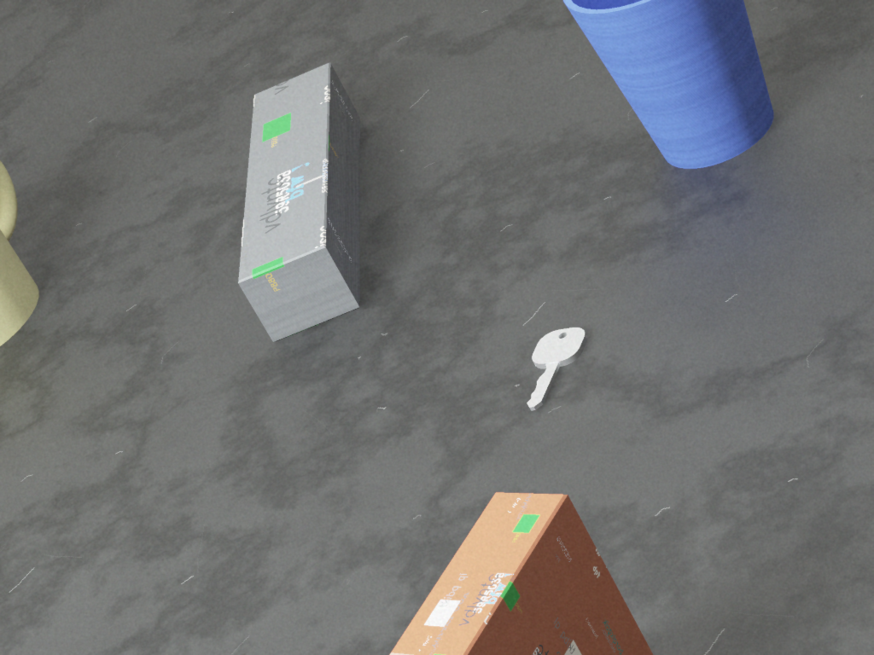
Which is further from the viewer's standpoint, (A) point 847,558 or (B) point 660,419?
(B) point 660,419

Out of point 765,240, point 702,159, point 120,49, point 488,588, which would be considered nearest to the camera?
point 488,588

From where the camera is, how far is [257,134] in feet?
3.88

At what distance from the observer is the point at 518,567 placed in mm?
728

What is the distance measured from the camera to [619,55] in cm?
101.2

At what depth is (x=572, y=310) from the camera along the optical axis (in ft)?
3.27

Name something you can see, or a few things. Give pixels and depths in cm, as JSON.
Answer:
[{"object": "key", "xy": [555, 357], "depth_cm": 96.9}]

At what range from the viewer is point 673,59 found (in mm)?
1005

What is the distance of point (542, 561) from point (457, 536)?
17.0cm

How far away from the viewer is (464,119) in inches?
46.53

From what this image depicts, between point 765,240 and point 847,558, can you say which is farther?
point 765,240

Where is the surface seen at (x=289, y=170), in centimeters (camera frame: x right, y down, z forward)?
(-7.1, -7.6, 113.6)

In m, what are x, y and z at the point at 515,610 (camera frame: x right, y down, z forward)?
(0.024, 0.087, 0.725)

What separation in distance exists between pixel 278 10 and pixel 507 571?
0.73 meters

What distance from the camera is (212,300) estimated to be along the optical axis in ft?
3.76

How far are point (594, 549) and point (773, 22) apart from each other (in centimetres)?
43.7

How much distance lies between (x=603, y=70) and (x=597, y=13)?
162 millimetres

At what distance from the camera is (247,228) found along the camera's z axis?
1.10 meters
